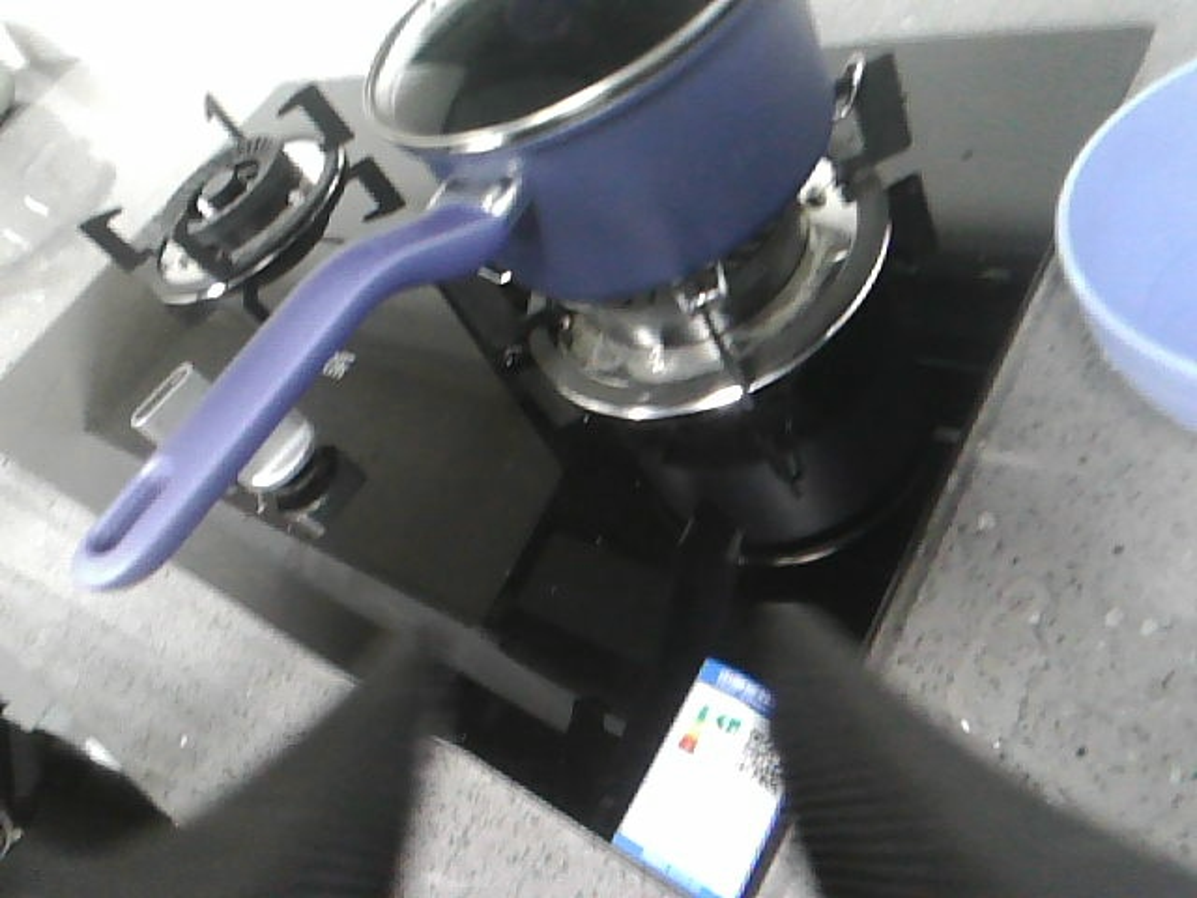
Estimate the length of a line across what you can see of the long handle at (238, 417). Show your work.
Actual size ~ 16.7 cm
Endpoints: (75, 570), (479, 191)
Apparent size = sqrt((479 - 75)**2 + (570 - 191)**2) = 554 px
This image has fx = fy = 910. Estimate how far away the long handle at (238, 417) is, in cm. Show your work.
Depth = focal length * actual size / apparent size = 910 * 16.7 / 554 = 27.4 cm
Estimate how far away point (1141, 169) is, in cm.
30.0
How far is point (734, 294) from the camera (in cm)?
37.7
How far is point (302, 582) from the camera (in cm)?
43.7
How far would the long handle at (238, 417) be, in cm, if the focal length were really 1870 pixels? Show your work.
Depth = focal length * actual size / apparent size = 1870 * 16.7 / 554 = 56.4 cm
